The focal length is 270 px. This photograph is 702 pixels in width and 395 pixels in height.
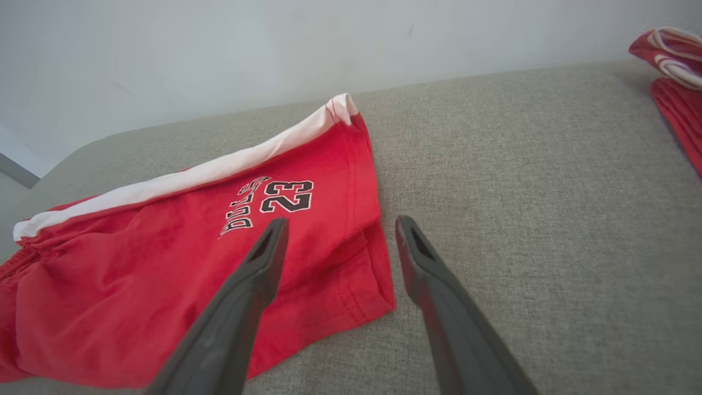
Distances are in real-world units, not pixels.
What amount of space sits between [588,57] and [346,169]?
0.367 meters

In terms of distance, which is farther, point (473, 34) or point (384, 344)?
point (473, 34)

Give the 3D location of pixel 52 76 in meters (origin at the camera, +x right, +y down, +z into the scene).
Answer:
(-0.527, -0.213, 0.449)

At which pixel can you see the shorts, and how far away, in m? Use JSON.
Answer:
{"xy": [164, 247], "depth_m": 0.161}

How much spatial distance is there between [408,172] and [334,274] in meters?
0.072

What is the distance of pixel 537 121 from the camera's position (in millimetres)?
169

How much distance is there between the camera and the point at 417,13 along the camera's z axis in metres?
0.313

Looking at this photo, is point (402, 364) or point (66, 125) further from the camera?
point (66, 125)

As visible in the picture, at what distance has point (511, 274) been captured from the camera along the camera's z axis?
0.362ft

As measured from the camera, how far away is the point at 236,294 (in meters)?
0.071

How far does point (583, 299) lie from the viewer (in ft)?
0.331

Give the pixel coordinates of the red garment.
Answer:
[674, 66]

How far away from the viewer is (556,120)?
167mm

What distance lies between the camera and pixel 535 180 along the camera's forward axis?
0.138m

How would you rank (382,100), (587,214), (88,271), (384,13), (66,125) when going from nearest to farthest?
(587,214), (88,271), (382,100), (384,13), (66,125)

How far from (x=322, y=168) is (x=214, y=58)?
0.339 metres

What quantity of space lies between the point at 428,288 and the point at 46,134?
2.875 ft

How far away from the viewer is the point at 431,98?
0.208 meters

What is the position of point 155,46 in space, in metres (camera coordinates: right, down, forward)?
(-0.285, -0.220, 0.385)
